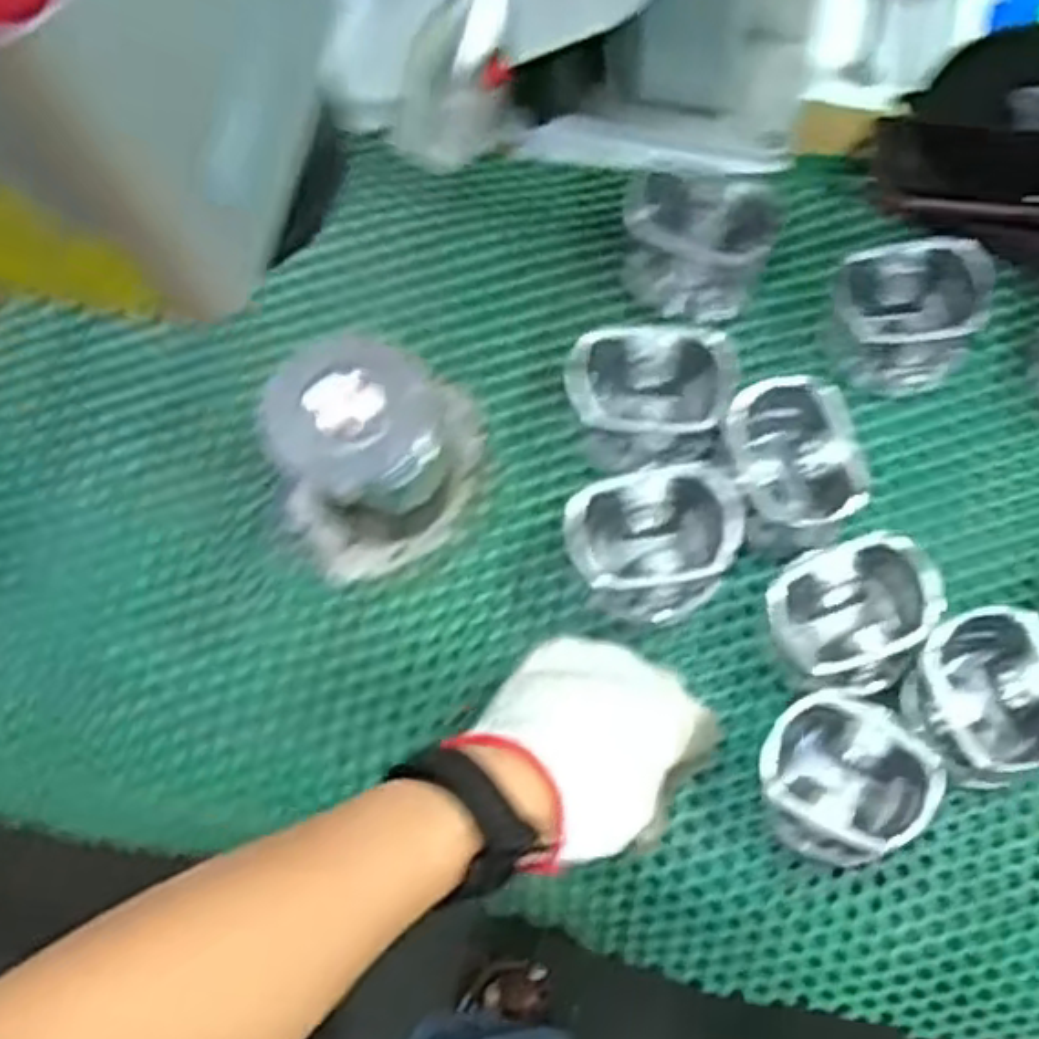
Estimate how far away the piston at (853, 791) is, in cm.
52.0
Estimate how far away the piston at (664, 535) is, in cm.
53.5
